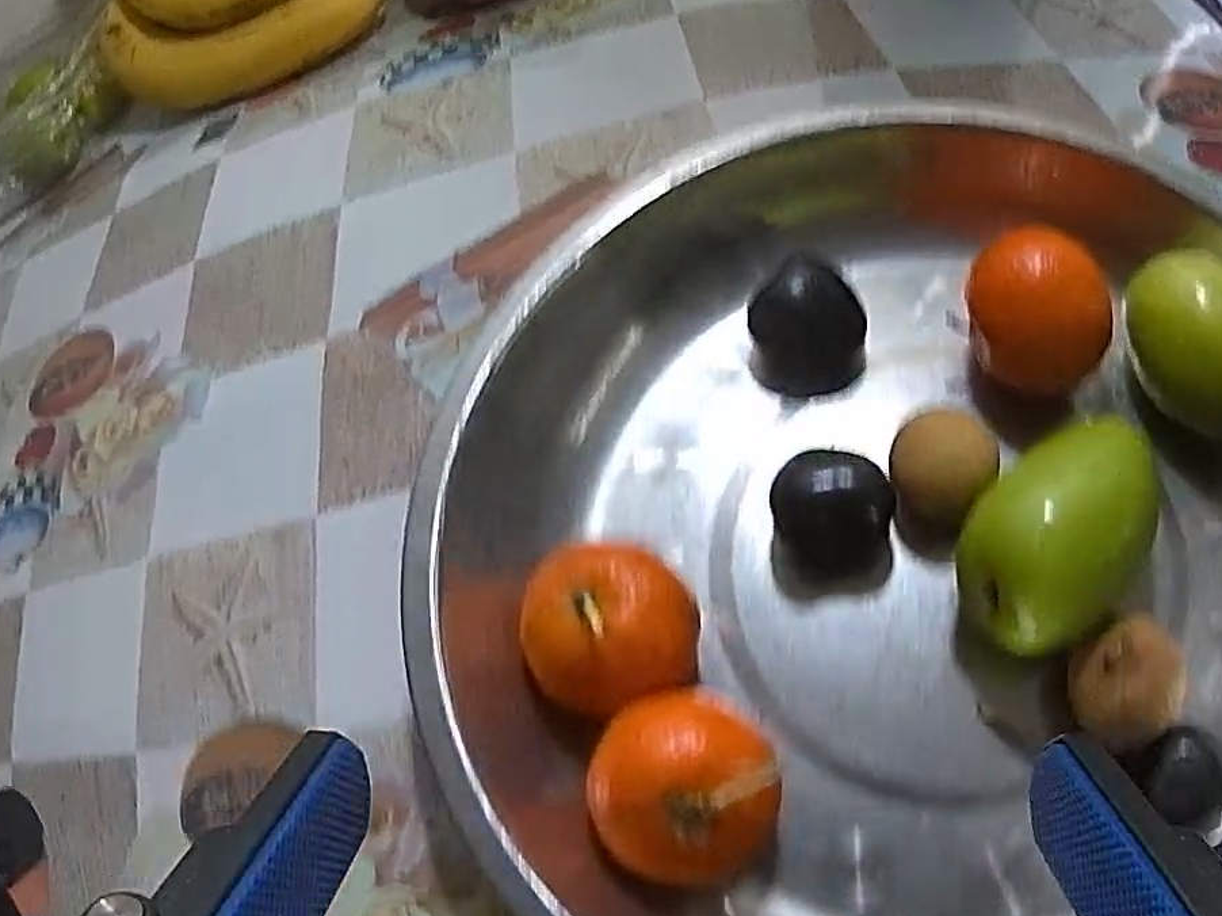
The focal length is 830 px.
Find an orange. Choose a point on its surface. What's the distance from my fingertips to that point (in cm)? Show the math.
Where the fingertips would meet: pixel (700, 736), depth ≈ 12.9 cm
Orange: pixel (679, 777), depth ≈ 14.1 cm
Forward = object depth - fingertip depth = 14.1 - 12.9 = 1.2 cm
Right of the fingertips ≈ -0.4 cm
Down from the fingertips ≈ 1.1 cm
Straight-line distance = √(forward² + right² + down²) = √(1.2² + (-0.4)² + 1.1²) = 1.7 cm
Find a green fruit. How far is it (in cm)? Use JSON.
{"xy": [1054, 538], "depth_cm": 14.8}
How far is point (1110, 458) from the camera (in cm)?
15.4
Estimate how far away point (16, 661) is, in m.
0.212
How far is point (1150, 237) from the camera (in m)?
0.191
